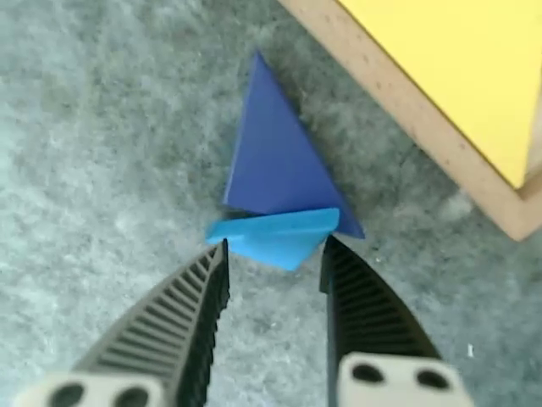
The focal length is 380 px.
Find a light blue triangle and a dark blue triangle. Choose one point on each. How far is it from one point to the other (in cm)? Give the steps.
Light blue triangle: at (279, 241), depth ≈ 12.1 cm
Dark blue triangle: at (279, 175), depth ≈ 12.1 cm
Offset in the image plane ≈ 2.1 cm
Depth offset = 12.1 − 12.1 = 0.0 cm
Distance = √(offset in the image plane² + depth offset²) = √(2.1² + 0.0²) = 2.1 cm
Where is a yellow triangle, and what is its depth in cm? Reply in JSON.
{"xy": [471, 52], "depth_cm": 10.4}
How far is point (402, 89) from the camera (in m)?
0.112
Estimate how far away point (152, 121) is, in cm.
12.7
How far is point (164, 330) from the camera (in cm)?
8.7
